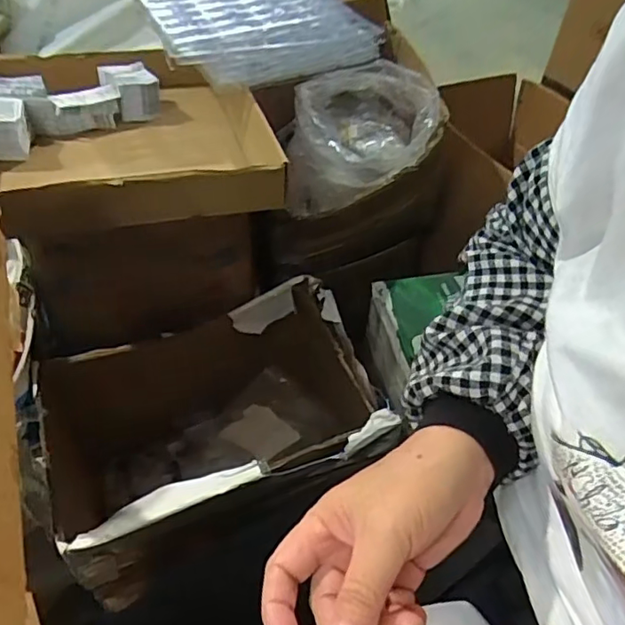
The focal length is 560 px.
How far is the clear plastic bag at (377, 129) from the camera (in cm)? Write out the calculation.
Edges: (290, 138), (441, 138)
Physical size: about 22.6 cm
Apparent size = 441 - 290 = 151 px
Depth = focal length * physical size / apparent size = 560 * 22.6 / 151 = 83.8 cm
